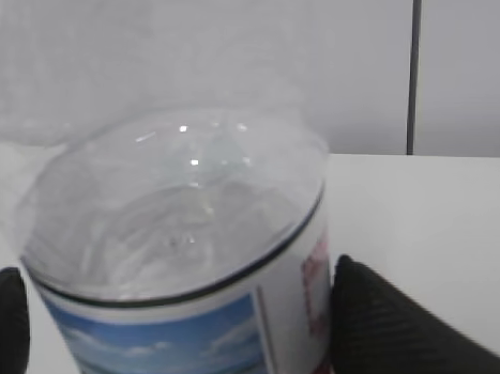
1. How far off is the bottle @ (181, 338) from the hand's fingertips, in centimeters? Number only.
3.5
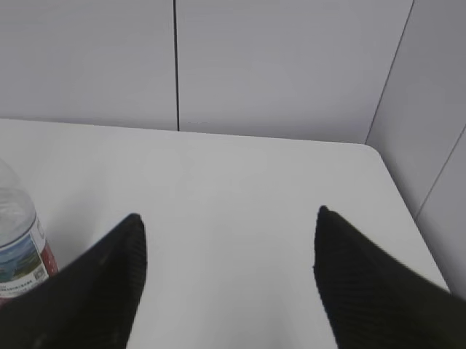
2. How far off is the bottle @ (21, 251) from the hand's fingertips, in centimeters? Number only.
27.9
